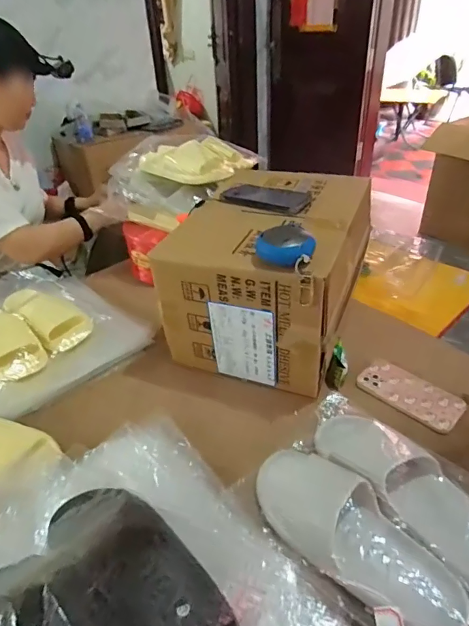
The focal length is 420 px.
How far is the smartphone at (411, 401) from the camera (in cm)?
70.6
